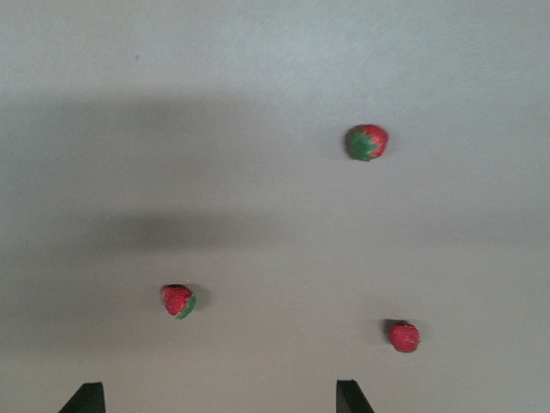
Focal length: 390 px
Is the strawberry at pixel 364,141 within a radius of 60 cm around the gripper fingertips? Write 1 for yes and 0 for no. 1
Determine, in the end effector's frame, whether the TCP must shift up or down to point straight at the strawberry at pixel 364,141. up
